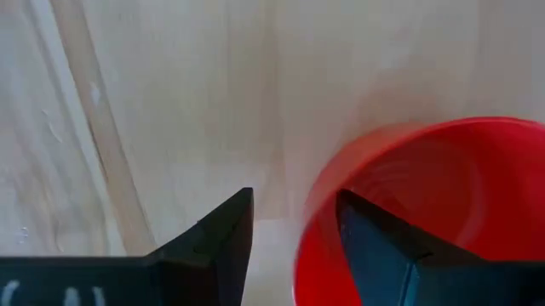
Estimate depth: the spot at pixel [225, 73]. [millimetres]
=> 127mm from the camera.
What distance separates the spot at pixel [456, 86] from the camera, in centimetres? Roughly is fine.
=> It's about 13cm away.
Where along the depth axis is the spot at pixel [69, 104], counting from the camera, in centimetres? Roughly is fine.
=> Around 13cm.
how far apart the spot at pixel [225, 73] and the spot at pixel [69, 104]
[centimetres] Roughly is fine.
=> 7cm
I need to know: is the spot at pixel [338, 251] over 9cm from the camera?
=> yes
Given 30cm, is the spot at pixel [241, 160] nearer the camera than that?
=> yes
